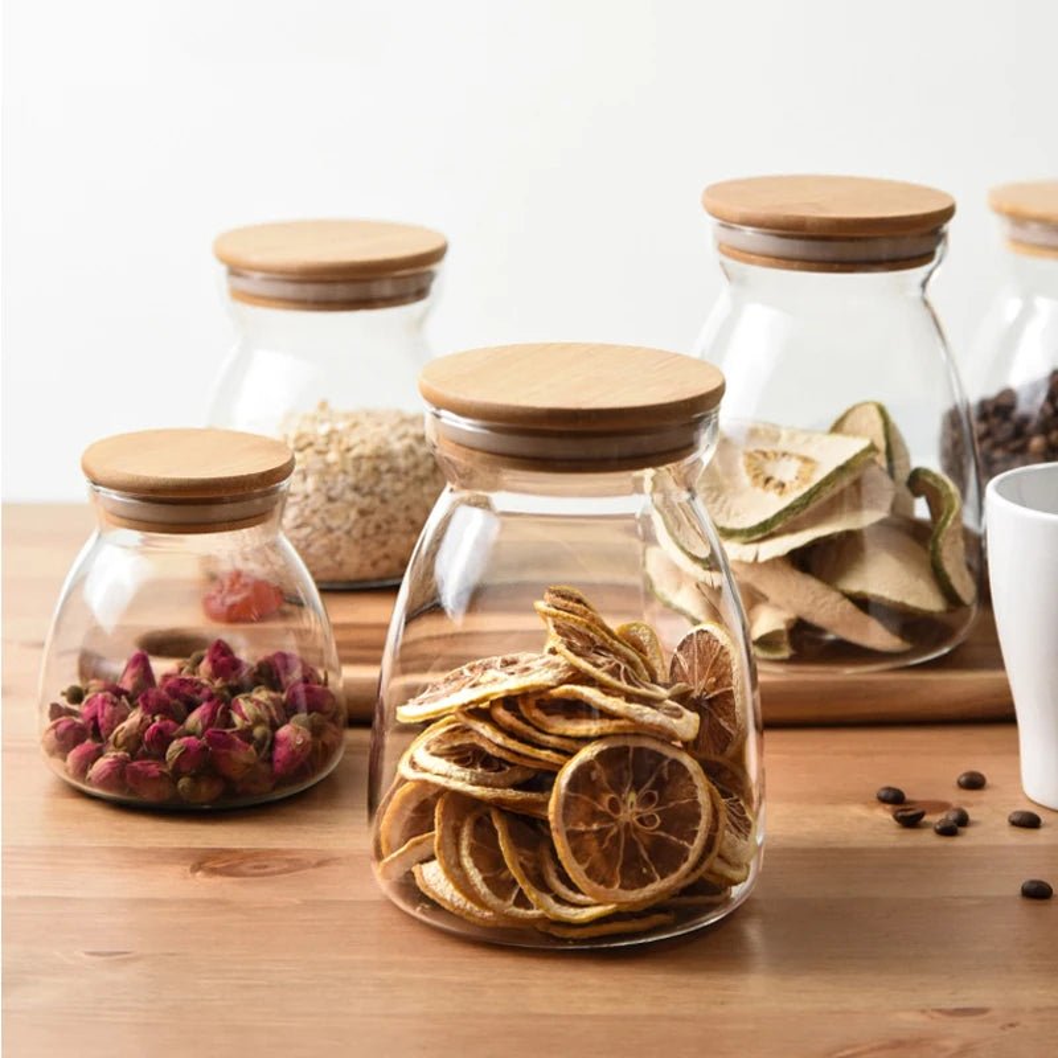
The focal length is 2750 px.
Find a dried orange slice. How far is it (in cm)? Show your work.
Location: (486, 684)
Endpoints: (397, 709), (565, 660)
Apparent size = √((565 − 397)² + (709 − 660)²) = 175 px
Real size ≈ 4.6 cm
Depth = focal length × real size / apparent size = 2750 × 4.6 / 175 = 72.3 cm
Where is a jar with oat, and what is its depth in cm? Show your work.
Location: (336, 382)
Endpoints: (312, 221), (365, 586)
Apparent size = √((365 − 312)² + (586 − 221)²) = 369 px
Real size ≈ 12.9 cm
Depth = focal length × real size / apparent size = 2750 × 12.9 / 369 = 96.1 cm
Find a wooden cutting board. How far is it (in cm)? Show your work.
Location: (779, 685)
Endpoints: (340, 648), (1007, 696)
Apparent size = √((1007 − 340)² + (696 − 648)²) = 669 px
Real size ≈ 21.2 cm
Depth = focal length × real size / apparent size = 2750 × 21.2 / 669 = 87.1 cm
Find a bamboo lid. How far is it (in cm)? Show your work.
Location: (573, 401)
Endpoints: (419, 390), (718, 404)
Apparent size = √((718 − 419)² + (404 − 390)²) = 299 px
Real size ≈ 7.7 cm
Depth = focal length × real size / apparent size = 2750 × 7.7 / 299 = 70.8 cm
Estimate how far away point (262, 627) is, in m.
0.82
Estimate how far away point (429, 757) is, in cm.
72.6
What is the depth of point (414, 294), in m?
0.96
